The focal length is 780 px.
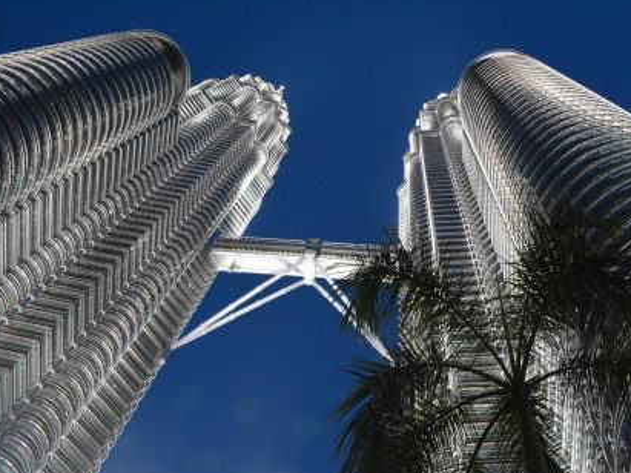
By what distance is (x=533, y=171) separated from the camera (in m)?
43.6

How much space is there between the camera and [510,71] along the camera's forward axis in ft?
216

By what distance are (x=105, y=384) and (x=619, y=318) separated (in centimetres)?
5711

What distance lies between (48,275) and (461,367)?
173 feet

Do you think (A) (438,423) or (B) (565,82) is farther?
(B) (565,82)

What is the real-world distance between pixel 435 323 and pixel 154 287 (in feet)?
191

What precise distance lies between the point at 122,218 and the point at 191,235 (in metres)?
9.06

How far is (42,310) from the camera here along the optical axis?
56.2 metres

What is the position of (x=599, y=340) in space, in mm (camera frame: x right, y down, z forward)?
(4666, 1703, 12519)

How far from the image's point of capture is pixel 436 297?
13.3 metres

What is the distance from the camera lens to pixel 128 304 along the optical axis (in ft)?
211

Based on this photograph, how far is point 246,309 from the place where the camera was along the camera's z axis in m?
78.9

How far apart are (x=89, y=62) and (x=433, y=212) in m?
35.1

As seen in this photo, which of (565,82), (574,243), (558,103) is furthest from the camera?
(565,82)

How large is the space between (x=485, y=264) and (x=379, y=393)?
51.5m

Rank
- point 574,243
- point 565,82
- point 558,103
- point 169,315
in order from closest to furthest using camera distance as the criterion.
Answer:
point 574,243, point 558,103, point 565,82, point 169,315

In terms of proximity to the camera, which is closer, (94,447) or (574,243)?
(574,243)

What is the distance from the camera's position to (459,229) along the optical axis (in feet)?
238

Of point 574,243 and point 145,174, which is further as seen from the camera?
point 145,174

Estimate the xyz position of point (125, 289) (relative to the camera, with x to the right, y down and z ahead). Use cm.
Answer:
(-1562, 438, 6550)

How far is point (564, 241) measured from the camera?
12183 millimetres

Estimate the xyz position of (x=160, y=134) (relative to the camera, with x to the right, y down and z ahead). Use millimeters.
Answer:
(-14689, -9703, 75711)

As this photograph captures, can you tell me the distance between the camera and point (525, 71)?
6523 cm
